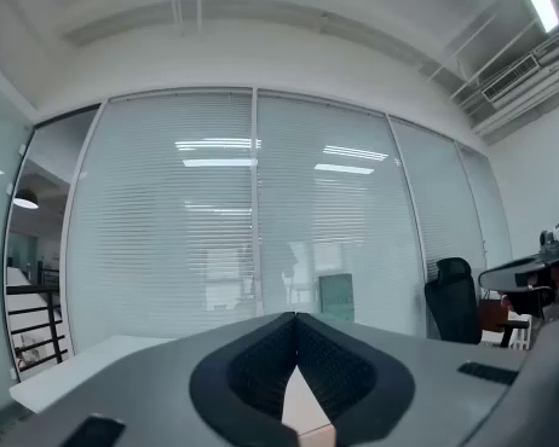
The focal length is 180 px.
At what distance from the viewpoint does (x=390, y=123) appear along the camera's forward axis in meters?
1.263

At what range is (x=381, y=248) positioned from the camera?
1010 mm

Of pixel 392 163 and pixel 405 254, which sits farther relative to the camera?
pixel 392 163

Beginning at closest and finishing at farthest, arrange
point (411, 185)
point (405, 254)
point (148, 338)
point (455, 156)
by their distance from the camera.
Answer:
point (148, 338), point (405, 254), point (411, 185), point (455, 156)

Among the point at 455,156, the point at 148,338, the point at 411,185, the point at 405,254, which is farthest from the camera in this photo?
the point at 455,156

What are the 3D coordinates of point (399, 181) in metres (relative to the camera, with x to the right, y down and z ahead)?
(0.877, -0.311, 1.155)

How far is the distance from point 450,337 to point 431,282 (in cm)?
37.8

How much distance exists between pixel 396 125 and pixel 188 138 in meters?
1.623

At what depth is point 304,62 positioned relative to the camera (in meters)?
1.287

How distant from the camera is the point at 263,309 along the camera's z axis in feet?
2.658

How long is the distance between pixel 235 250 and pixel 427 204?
55.31 inches

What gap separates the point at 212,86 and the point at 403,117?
1630mm

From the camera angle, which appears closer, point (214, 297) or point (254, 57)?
point (214, 297)

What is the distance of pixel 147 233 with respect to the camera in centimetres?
80.8

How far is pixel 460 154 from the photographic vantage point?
4.724 feet

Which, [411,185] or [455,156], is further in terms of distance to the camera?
[455,156]

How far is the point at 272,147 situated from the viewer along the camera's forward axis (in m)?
1.043

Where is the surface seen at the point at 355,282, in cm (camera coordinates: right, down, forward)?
(41.7, 33.0, 93.6)

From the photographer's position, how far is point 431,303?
0.856 m

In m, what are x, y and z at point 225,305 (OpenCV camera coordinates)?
(-0.255, 0.379, 0.801)

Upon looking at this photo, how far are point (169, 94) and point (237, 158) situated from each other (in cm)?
73.9

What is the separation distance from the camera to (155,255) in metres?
0.794

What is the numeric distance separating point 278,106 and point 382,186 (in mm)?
902
